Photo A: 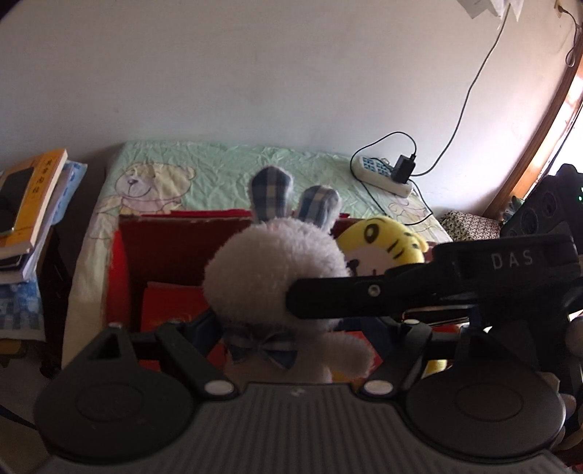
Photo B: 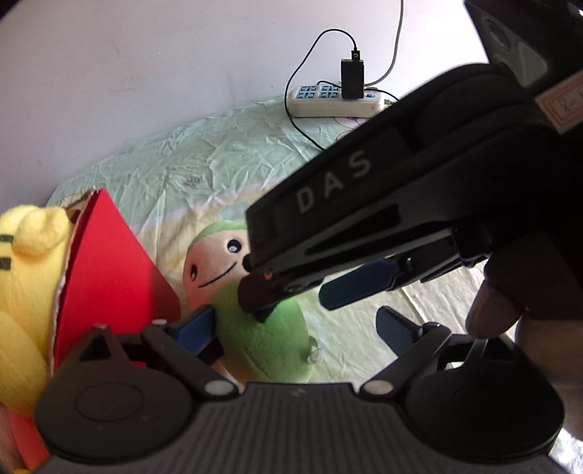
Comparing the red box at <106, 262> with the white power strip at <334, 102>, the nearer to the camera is the red box.
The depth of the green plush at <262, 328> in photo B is 13.4 cm.
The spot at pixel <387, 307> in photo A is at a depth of 10.4 cm.
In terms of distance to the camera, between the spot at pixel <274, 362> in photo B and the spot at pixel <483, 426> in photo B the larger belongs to the spot at pixel <274, 362> in photo B.
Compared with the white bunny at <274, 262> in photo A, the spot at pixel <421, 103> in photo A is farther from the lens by 57.4 cm.
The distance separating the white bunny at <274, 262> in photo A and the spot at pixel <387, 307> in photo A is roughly 5.2 cm.
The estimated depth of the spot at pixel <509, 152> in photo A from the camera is 101.1 cm.
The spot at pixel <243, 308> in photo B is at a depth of 13.4 cm.
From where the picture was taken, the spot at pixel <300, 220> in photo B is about 6.5 cm away.
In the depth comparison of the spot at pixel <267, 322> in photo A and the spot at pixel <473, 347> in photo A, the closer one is the spot at pixel <473, 347> in photo A.
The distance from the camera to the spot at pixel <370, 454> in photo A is 3.8 cm.
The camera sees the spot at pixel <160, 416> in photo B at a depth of 4.3 cm.
